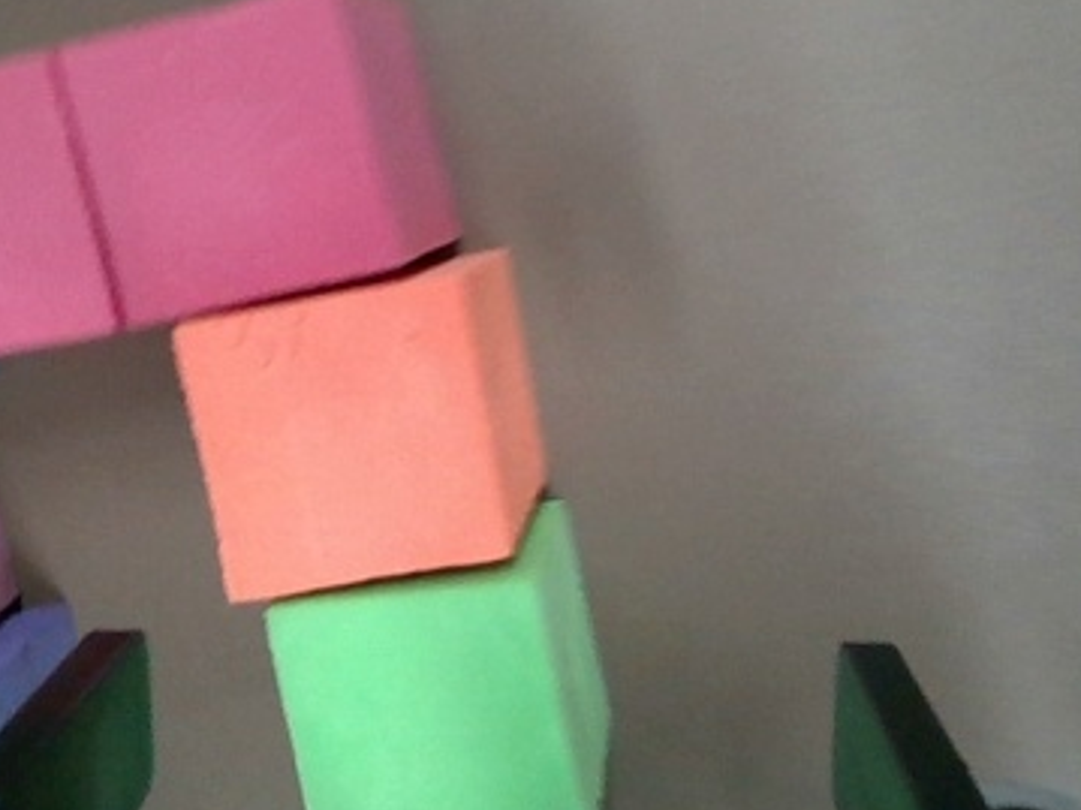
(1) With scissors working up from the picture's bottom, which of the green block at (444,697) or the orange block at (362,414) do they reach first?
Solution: the green block
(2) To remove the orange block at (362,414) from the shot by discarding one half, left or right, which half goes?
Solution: left
